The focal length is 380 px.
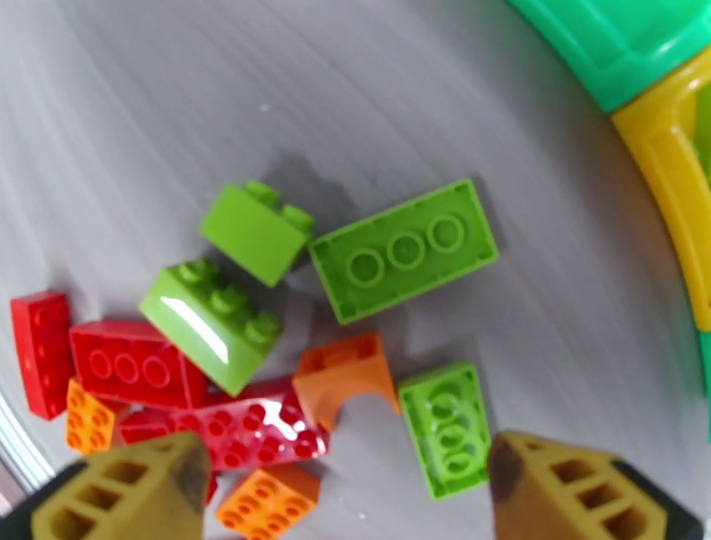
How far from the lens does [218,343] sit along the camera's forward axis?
0.390ft

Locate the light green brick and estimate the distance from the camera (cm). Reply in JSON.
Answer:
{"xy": [443, 428], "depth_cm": 14.2}

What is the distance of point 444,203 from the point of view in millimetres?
134

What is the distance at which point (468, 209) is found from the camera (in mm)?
133

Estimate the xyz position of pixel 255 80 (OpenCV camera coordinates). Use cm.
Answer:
(-4.1, -8.0, 13.6)

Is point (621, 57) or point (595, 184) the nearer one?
point (621, 57)

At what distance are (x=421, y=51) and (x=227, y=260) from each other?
11.9 cm

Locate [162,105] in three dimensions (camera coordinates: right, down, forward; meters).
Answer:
(-0.086, -0.075, 0.138)

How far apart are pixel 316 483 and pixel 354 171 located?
0.461ft

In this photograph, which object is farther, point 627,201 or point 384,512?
point 384,512

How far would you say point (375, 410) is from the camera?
0.502ft

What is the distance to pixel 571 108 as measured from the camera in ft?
0.44

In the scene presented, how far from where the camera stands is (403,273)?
0.451 ft

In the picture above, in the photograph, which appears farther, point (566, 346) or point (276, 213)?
point (566, 346)

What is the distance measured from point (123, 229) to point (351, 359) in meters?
0.12

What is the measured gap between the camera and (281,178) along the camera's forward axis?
0.465 ft

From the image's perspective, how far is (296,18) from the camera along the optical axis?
132 mm

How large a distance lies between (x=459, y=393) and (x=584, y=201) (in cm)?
10.2
